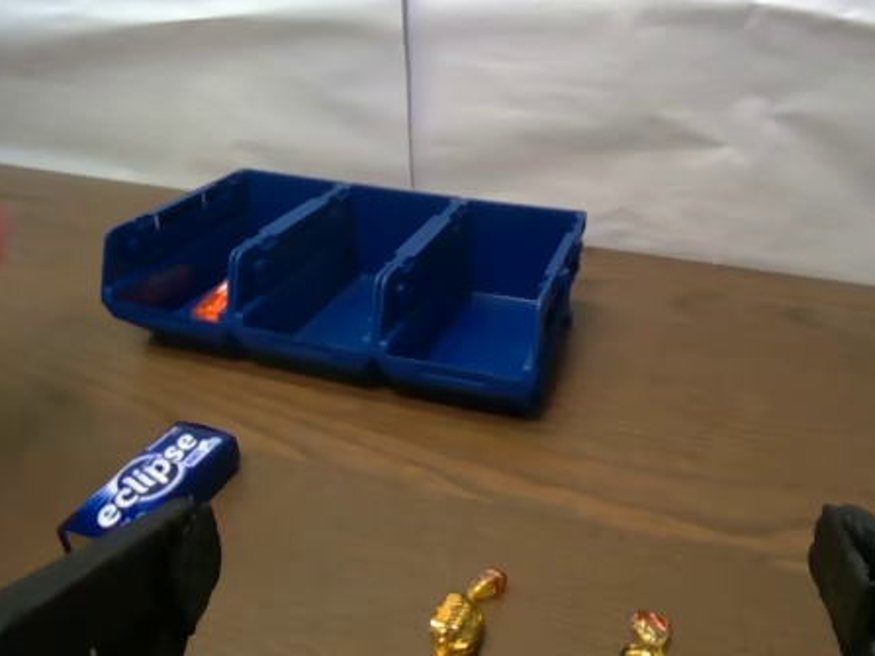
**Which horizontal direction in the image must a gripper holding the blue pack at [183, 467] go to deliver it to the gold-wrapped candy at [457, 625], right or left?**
right

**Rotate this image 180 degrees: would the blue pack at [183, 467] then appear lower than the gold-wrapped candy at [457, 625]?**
yes

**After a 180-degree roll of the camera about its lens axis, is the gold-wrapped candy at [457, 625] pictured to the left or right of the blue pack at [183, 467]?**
left

